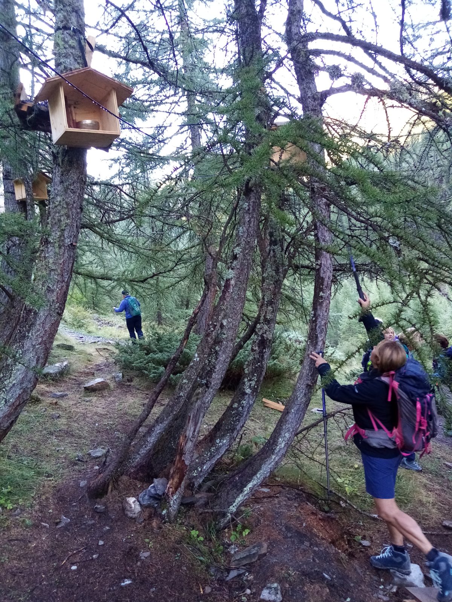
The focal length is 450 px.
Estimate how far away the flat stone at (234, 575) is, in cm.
264.0
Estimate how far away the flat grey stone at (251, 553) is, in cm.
279.0
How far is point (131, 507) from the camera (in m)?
3.085
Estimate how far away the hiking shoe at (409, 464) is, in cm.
540.0
